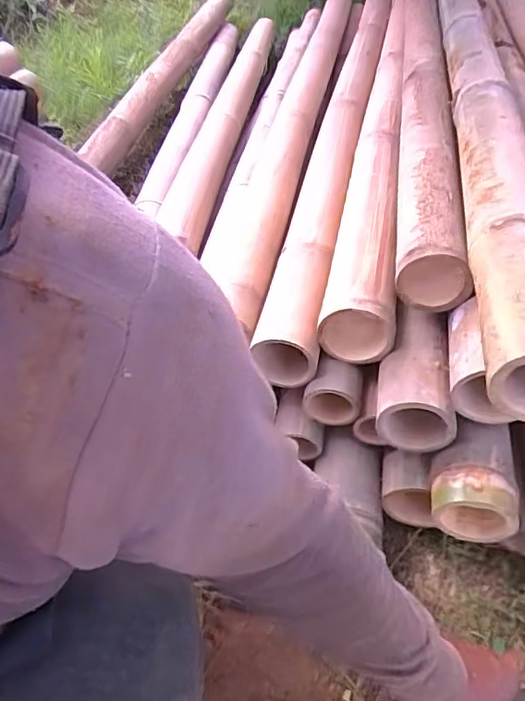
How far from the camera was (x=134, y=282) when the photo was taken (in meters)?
0.165

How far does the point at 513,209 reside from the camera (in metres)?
0.543

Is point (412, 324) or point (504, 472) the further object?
point (412, 324)

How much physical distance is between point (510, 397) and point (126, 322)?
0.378 meters

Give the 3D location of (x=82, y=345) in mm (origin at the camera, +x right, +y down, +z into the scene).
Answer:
(-50, -2, 152)

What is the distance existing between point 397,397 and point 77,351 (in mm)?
480

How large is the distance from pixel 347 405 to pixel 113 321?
1.704 feet

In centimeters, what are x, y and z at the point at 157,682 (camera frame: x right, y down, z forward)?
(-5.1, 15.9, 27.6)

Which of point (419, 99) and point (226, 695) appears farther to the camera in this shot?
point (419, 99)

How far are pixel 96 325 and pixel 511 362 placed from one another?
355mm

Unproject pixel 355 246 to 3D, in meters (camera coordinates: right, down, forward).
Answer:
(0.119, -0.134, 0.694)

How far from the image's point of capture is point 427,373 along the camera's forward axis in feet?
1.966

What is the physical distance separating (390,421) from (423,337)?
0.372 feet

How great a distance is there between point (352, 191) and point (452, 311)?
0.904 feet

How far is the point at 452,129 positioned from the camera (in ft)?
2.530

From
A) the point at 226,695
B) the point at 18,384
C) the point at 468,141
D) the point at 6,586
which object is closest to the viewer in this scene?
the point at 18,384

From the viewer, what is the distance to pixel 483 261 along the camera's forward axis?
1.701 feet

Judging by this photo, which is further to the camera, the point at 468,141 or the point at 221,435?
the point at 468,141

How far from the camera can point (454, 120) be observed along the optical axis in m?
0.775

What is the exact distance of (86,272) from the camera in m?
0.154

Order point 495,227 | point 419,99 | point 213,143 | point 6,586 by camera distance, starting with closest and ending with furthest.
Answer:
point 6,586 < point 495,227 < point 419,99 < point 213,143

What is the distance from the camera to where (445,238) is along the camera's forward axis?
59.6 cm

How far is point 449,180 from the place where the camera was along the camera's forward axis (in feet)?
2.231
